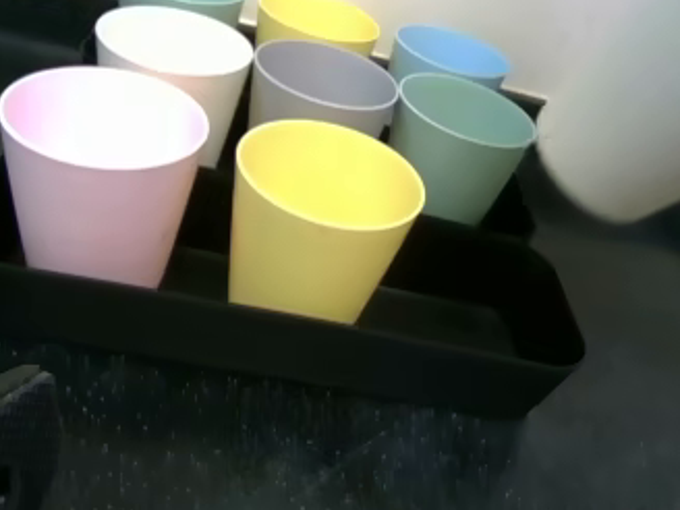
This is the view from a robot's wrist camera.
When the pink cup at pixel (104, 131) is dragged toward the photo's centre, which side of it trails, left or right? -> left
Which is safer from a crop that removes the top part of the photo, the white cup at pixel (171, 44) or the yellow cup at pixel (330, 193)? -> the yellow cup
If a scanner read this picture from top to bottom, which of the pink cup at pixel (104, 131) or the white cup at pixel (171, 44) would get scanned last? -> the pink cup
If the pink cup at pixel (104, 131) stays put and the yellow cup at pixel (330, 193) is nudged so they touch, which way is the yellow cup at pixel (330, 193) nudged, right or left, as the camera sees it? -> left
